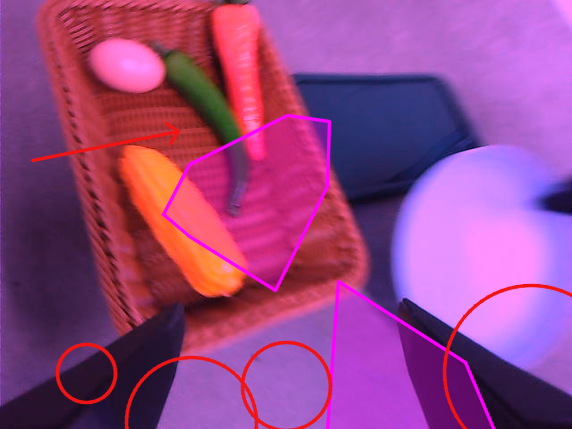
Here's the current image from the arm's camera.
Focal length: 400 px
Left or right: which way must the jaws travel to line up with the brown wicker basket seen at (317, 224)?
right

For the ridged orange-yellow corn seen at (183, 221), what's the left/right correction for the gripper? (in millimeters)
80 left

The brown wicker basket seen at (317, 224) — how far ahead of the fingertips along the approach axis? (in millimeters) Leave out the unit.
229

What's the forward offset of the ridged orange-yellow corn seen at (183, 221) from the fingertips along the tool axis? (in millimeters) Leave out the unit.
169

